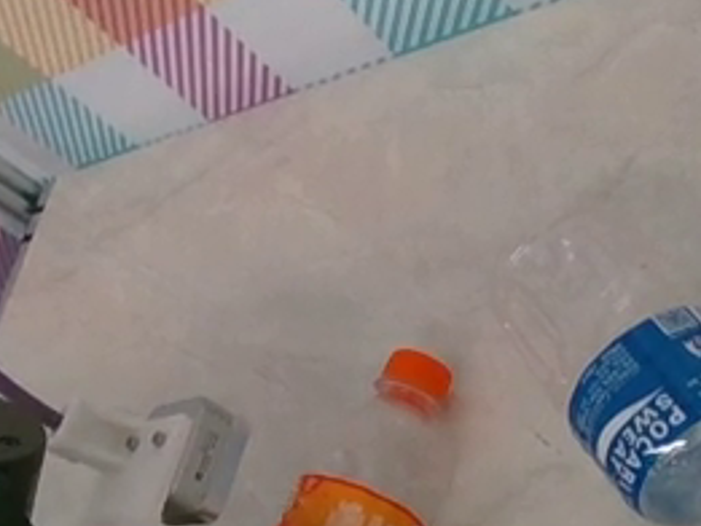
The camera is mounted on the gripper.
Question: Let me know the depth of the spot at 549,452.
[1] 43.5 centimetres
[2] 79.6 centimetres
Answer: 1

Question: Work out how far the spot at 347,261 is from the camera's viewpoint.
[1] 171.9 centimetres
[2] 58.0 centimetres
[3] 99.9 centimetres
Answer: 2

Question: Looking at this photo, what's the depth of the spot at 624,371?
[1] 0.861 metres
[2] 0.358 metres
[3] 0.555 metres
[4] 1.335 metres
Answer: 2

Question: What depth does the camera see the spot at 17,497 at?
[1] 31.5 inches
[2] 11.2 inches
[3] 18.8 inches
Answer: 2

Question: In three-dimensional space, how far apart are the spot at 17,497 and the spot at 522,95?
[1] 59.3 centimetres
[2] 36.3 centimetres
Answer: 2

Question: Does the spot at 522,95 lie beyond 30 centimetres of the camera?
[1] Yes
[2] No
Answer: 1

